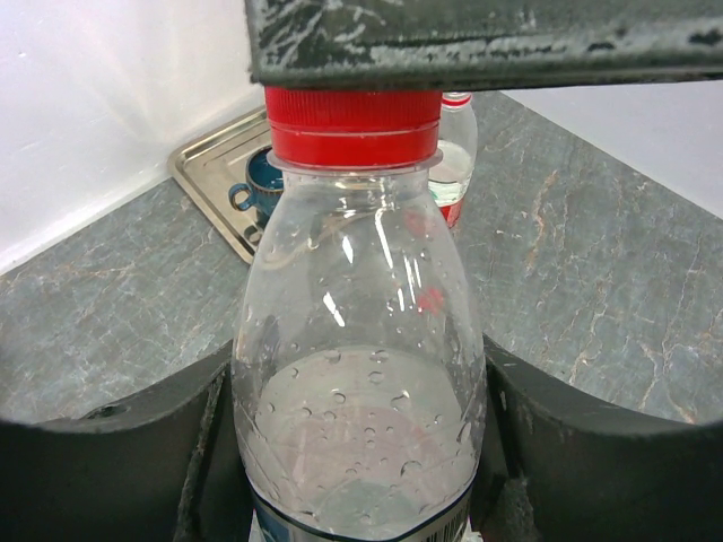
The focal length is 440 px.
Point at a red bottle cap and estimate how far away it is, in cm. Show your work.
Position in the image: (353, 127)
Opposite edges: (270, 127), (436, 130)
Size in the image = √((436 − 270)² + (130 − 127)²) = 166 px
Real size ≈ 3.0 cm
Depth = focal length × real size / size in the image = 440 × 3.0 / 166 = 8.0 cm
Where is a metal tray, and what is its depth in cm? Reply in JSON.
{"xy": [209, 169], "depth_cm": 62.3}
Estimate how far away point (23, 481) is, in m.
0.045
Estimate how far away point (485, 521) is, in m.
0.107
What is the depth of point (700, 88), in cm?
54.8
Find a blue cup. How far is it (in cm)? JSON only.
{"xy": [262, 186], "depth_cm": 52.1}
